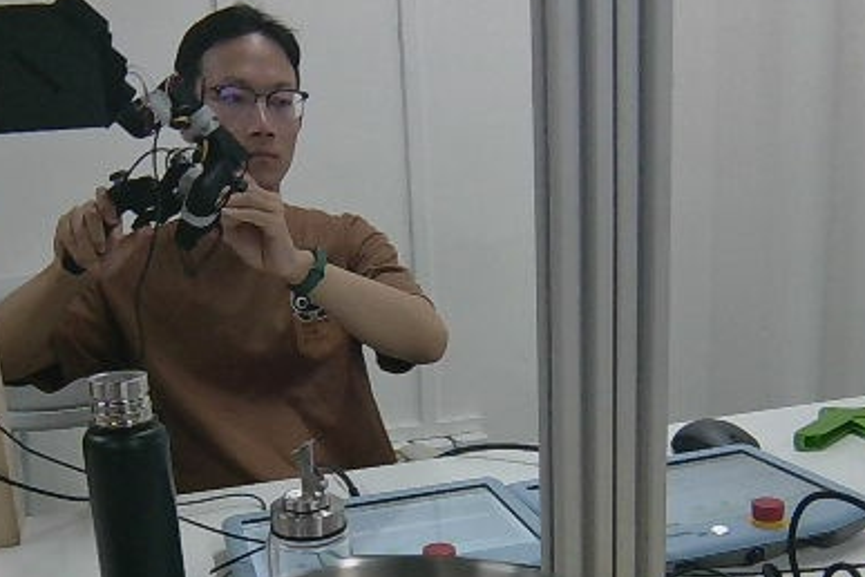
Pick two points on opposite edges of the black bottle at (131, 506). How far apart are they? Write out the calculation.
Actual size ≈ 6.7 cm
Edge pixels: (93, 512), (175, 501)
Size in the image = √((175 − 93)² + (512 − 501)²) = 83 px
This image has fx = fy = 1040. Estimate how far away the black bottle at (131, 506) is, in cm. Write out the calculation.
Depth = focal length × actual size / size in the image = 1040 × 6.7 / 83 = 84.0 cm
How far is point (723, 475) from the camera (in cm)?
111.6
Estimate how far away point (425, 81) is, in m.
2.441
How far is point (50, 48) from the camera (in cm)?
100.4
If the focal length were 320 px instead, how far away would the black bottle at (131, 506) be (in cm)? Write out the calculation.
Depth = focal length × actual size / size in the image = 320 × 6.7 / 83 = 25.8 cm
